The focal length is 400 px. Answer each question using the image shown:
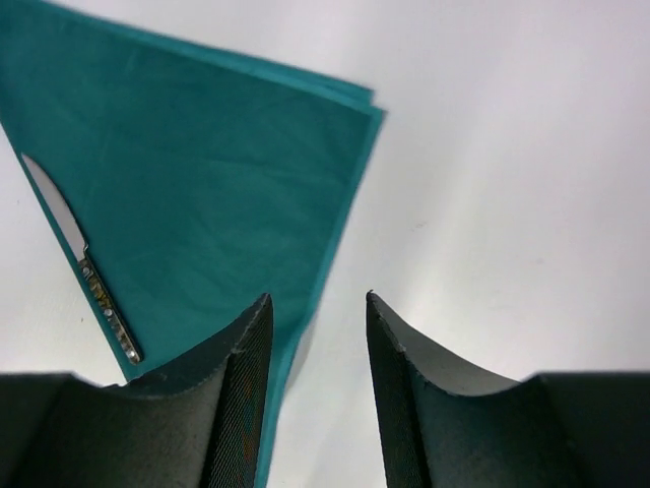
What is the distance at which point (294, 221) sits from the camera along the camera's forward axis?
1.177 feet

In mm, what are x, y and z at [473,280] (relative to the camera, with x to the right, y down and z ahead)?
(131, 30, 344)

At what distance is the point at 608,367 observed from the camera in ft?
1.107

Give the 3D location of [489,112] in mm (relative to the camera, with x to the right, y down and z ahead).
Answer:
(139, -111, 330)

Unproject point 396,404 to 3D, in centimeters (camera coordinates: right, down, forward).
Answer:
(1.8, 3.9, 9.7)

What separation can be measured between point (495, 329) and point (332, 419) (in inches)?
6.68

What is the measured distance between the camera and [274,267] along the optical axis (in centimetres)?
36.5

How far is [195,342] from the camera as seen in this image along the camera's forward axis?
38.3 cm

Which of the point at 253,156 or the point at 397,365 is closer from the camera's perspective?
the point at 397,365

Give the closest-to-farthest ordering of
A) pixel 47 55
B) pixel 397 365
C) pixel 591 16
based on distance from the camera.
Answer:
pixel 397 365
pixel 591 16
pixel 47 55

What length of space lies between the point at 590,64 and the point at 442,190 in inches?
6.02

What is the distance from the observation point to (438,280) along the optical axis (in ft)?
1.141

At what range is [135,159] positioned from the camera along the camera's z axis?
374mm

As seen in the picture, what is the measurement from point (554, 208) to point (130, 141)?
15.13 inches

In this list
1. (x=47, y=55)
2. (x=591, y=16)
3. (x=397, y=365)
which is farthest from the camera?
(x=47, y=55)

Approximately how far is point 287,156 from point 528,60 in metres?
0.215

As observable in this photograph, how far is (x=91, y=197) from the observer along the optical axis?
38.3 centimetres

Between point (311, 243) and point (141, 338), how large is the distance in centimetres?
19.5

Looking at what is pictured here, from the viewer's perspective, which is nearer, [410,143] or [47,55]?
[410,143]

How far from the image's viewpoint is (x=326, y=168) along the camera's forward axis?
0.351 metres

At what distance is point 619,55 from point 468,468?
1.263 ft

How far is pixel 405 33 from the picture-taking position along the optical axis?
333mm

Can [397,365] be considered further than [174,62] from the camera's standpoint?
No
